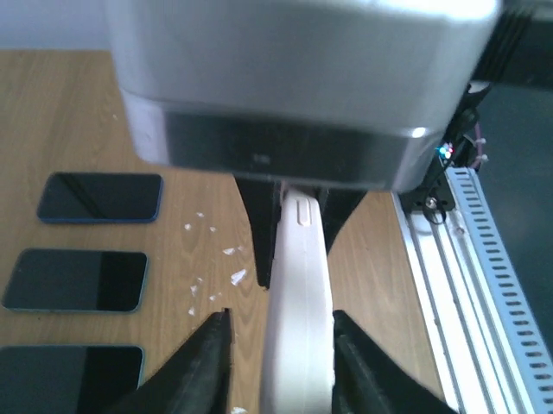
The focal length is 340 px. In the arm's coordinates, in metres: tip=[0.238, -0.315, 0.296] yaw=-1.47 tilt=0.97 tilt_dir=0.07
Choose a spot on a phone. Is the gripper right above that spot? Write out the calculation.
Phone: pixel (75, 197)
Going straight down, the gripper lands at: (277, 331)
Gap right in the image ≈ -0.243 m
Gap up in the image ≈ 0.213 m
Image right, in the arm's axes = (cos(yaw), sin(yaw)) = (cos(-1.47), sin(-1.47)) = (0.101, -0.995)
Image up, in the arm's axes = (-sin(yaw), cos(yaw)) = (0.995, 0.101)
Move = gap right × image right + gap up × image up = -0.243 × (0.101, -0.995) + 0.213 × (0.995, 0.101) = (0.187, 0.263) m
New position = tip + move = (0.238, -0.315) + (0.187, 0.263) = (0.425, -0.052) m
Length of the move = √(0.187² + 0.263²) = 0.323 m
Lined up (within 0.02 m)? 0.323 ≥ 0.02, so no
